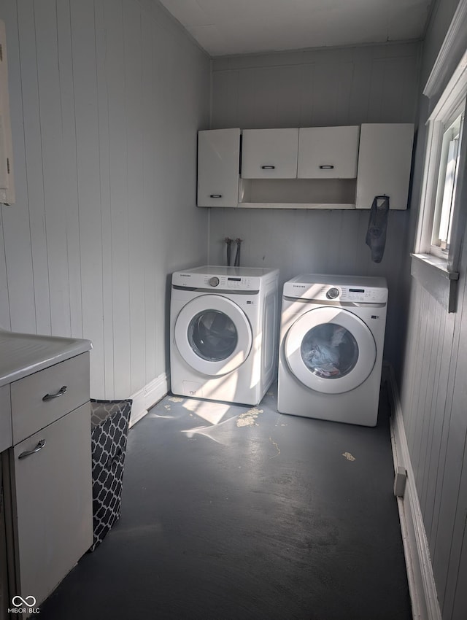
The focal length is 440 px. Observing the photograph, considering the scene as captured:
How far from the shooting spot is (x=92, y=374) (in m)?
2.29

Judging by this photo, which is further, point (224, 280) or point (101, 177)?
point (224, 280)

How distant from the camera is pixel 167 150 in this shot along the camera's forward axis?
2.94m

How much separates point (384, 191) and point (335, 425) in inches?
64.8

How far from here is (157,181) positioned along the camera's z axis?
283 cm

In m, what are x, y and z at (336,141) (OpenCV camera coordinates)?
(0.73, -1.20, 3.14)

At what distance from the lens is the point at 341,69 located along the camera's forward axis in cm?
334

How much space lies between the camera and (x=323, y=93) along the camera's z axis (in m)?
3.40

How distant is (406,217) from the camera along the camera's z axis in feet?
10.8

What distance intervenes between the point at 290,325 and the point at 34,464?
6.11ft

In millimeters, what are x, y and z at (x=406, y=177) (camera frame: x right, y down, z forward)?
(1190, -913, 3023)

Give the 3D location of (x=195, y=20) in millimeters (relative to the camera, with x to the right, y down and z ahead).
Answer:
(-255, -1934, 2924)

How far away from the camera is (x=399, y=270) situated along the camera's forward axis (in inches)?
134

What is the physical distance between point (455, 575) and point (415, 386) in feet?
3.60

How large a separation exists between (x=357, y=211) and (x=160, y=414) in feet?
7.03

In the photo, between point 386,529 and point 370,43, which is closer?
point 386,529

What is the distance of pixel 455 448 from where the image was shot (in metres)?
1.19

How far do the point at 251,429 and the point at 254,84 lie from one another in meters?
2.70

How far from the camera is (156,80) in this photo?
2.73m

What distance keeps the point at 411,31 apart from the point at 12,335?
319cm

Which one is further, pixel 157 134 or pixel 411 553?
pixel 157 134

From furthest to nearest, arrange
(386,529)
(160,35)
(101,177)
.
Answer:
1. (160,35)
2. (101,177)
3. (386,529)

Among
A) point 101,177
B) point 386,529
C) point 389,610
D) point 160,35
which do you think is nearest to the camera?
point 389,610
